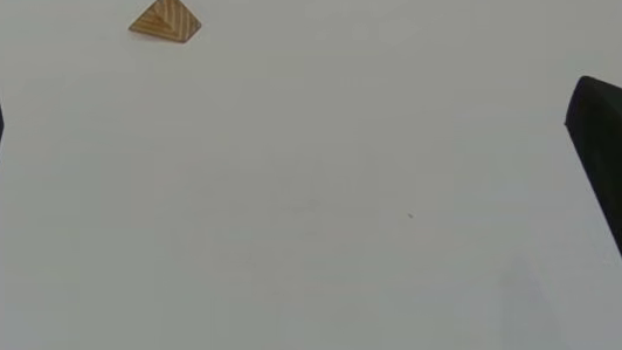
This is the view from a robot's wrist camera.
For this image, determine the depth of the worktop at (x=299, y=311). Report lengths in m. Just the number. 0.353
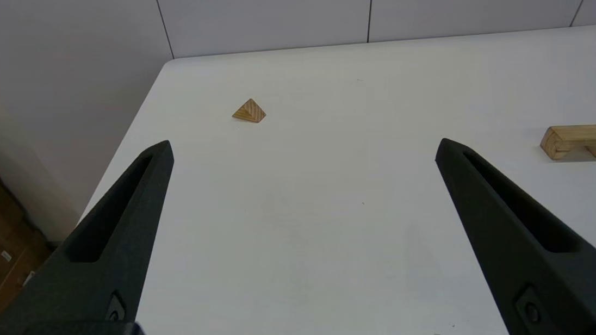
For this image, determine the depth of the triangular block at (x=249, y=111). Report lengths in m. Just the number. 0.525
